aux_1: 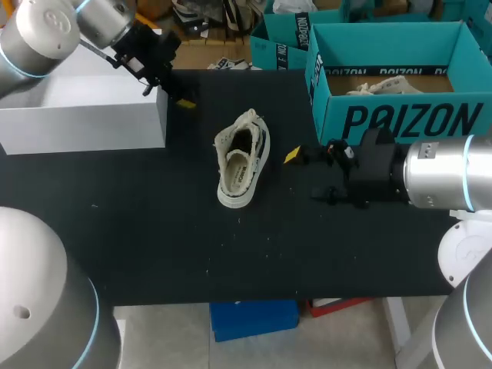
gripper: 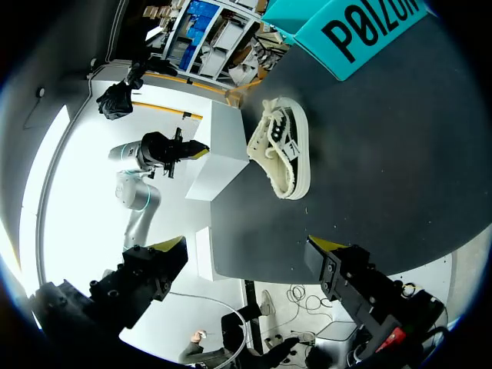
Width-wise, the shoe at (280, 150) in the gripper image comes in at 13.7 cm.
